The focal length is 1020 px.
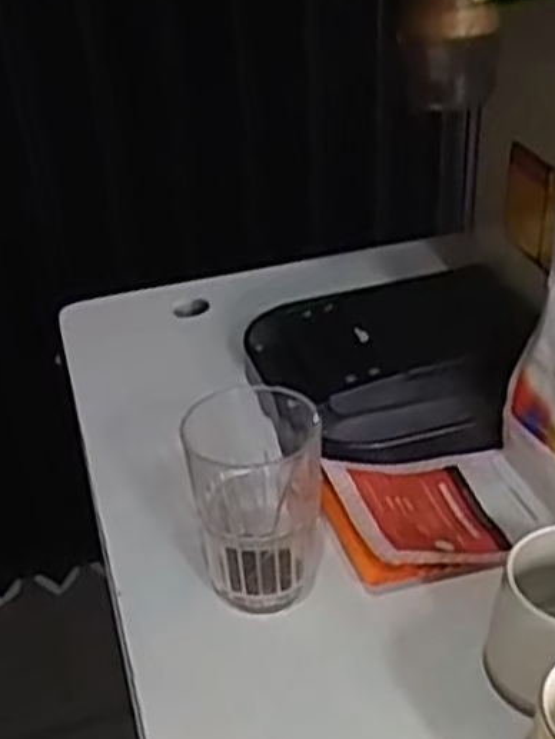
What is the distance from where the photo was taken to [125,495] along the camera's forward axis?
733 mm

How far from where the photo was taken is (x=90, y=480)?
2.447 feet

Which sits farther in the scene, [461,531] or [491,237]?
[491,237]

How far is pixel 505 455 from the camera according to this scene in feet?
2.355

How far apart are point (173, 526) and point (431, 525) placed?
0.183 metres

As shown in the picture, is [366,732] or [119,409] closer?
[366,732]

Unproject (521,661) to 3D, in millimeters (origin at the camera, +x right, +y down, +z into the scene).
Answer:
(127, 151, 515)

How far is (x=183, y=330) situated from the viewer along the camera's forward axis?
0.935 metres

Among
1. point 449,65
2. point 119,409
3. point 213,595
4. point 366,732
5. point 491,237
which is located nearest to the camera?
point 366,732

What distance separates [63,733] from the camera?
162.1 cm

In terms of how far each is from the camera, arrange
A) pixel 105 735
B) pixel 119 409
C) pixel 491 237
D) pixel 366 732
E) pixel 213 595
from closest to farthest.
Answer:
pixel 366 732
pixel 213 595
pixel 119 409
pixel 491 237
pixel 105 735

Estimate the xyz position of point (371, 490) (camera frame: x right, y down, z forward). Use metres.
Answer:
(0.063, 0.082, 0.679)

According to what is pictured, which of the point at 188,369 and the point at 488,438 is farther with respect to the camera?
the point at 188,369

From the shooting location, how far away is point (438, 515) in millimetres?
664

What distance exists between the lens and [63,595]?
78.13 inches

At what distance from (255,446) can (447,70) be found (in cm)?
27.8

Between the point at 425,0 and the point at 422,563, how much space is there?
1.127 ft

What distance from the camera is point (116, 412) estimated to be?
821mm

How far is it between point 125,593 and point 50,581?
142.9 centimetres

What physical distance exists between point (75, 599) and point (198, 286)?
1.179m

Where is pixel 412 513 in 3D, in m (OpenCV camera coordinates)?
(0.089, 0.095, 0.661)

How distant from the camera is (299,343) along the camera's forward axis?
2.703 feet

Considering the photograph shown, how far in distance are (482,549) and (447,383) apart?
150 mm
